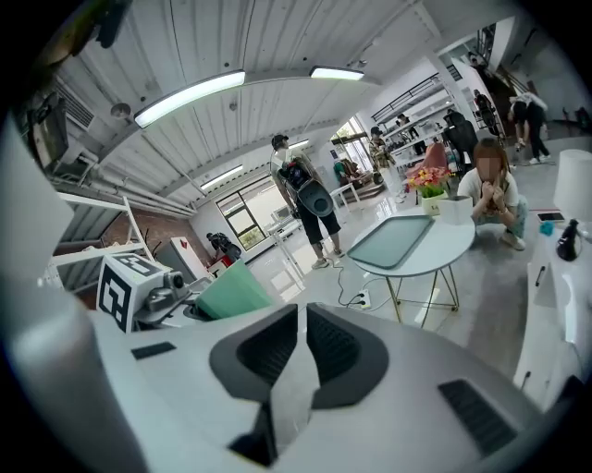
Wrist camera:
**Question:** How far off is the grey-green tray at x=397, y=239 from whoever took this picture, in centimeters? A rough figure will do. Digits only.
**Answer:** 46

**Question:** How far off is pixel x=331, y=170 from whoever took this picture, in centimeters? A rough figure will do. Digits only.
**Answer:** 495

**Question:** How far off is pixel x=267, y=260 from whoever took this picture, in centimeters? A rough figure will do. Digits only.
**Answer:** 358

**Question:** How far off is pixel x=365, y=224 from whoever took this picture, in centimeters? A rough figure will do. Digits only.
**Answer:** 251

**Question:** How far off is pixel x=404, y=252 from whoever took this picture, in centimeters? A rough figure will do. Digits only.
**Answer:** 38

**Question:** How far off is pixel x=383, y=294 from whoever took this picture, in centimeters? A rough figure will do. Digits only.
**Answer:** 100

